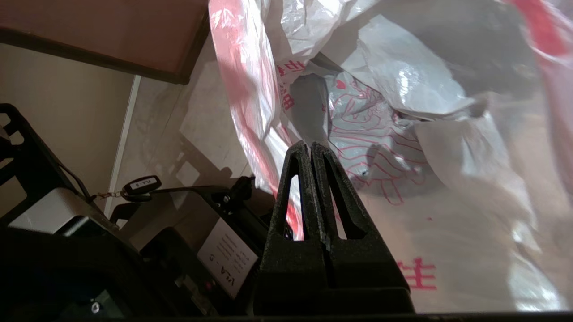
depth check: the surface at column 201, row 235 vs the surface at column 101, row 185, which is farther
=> The surface at column 101, row 185
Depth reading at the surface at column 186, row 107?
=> Roughly 83.6 centimetres
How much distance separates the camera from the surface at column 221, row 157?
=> Roughly 78.6 centimetres
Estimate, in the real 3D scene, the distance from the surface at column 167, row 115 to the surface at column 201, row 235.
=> Roughly 52.1 centimetres
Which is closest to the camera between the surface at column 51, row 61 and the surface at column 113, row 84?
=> The surface at column 51, row 61
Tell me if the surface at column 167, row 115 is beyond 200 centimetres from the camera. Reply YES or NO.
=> NO
